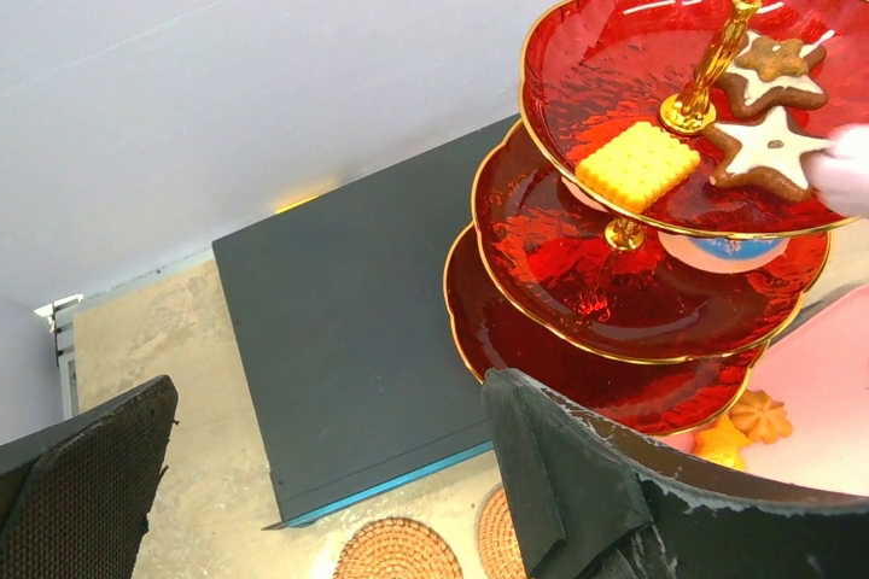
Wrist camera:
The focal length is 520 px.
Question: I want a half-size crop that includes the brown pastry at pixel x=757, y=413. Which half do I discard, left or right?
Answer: left

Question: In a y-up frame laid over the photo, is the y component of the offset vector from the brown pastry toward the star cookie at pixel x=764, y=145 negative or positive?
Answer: positive

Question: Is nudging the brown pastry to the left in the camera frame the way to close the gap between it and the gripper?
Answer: yes

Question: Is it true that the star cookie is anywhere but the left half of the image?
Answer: yes

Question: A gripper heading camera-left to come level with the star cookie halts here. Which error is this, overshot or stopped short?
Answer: overshot

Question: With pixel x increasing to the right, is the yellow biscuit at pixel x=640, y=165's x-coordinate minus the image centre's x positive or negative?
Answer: positive

